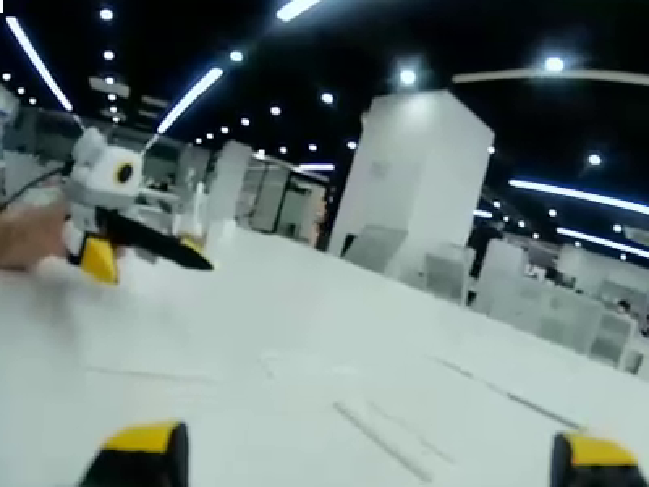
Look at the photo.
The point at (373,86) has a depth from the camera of 3.72m.
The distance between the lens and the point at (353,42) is 3.01m.
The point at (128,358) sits 0.23m from the camera.
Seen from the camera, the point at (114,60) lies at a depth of 3.89m.
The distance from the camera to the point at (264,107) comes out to 5.01m.
